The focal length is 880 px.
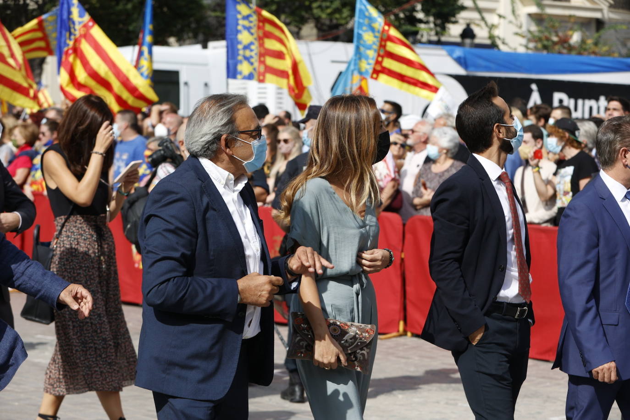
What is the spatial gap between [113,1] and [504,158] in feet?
84.8

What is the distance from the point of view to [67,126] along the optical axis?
5469 mm

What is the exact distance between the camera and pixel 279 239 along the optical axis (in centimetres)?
891

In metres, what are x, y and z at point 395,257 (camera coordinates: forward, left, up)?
(8.59, -0.79, -0.46)

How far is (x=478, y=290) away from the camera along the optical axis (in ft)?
12.9

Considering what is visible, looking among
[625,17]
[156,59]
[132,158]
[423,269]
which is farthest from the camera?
[625,17]

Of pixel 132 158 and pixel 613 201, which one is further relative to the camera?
pixel 132 158

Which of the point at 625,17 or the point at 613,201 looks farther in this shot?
the point at 625,17

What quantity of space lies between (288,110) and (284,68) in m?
5.70

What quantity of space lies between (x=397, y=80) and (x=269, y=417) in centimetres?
616

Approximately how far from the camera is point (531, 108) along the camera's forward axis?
37.6ft

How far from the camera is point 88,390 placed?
5453mm

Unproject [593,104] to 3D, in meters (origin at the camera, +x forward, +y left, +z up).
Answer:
(15.96, -5.05, 1.91)

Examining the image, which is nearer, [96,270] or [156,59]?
[96,270]

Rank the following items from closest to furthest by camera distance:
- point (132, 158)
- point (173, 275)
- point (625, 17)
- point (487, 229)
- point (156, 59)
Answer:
point (173, 275), point (487, 229), point (132, 158), point (156, 59), point (625, 17)

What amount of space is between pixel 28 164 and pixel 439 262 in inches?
368

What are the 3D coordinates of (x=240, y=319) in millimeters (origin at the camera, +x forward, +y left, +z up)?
(3404, 286, -423)

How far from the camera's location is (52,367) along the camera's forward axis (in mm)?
5426

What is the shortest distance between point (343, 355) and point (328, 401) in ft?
0.76

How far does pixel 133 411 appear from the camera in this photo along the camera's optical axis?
6.20m

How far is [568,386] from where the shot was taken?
4.01 meters

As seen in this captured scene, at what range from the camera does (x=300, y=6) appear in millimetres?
27812

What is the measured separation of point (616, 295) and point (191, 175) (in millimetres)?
1940
